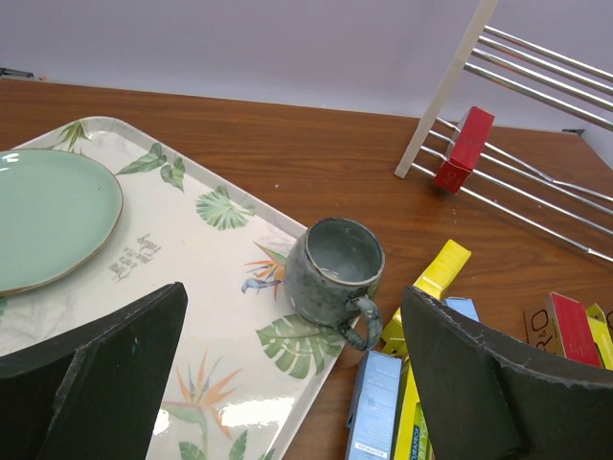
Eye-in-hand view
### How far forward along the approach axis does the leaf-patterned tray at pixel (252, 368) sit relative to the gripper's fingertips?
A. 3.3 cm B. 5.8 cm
B.

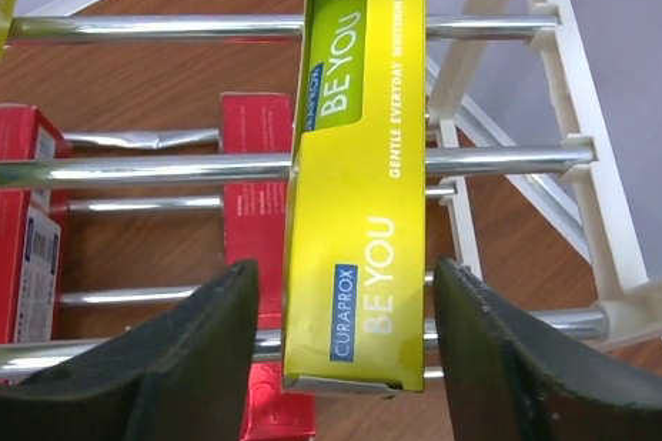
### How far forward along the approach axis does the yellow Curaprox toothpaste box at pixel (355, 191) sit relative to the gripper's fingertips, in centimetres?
1.1 cm.

